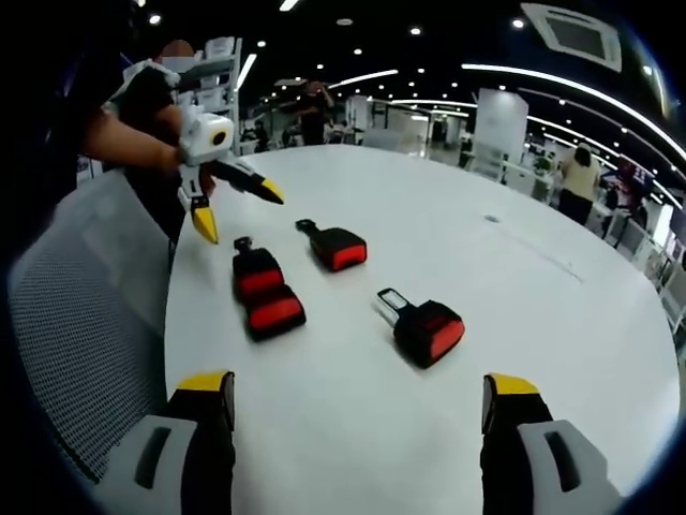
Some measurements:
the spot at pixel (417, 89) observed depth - 450.2 cm.
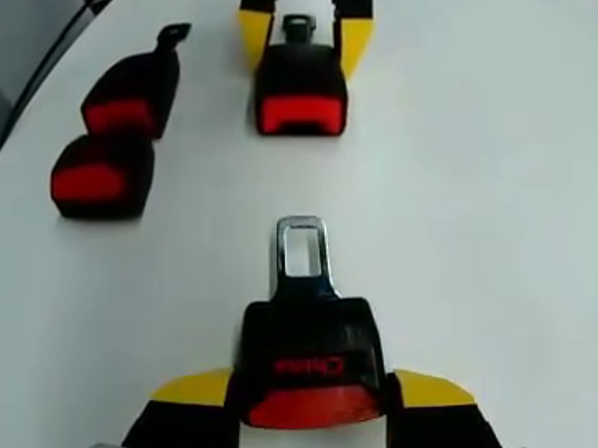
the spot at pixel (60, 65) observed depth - 25.4 cm.
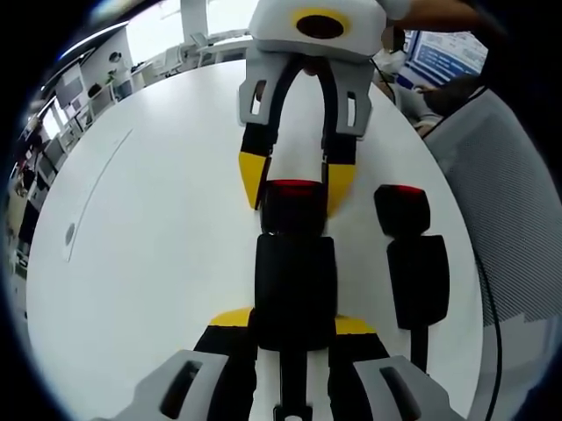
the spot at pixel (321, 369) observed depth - 10.6 cm.
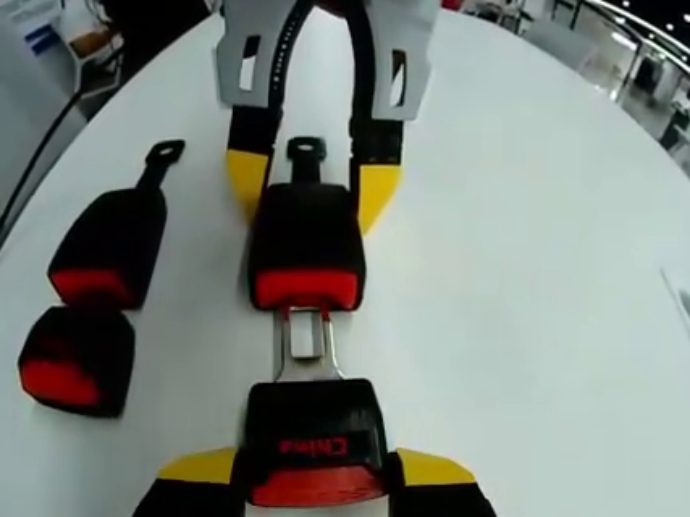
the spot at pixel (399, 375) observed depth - 14.9 cm.
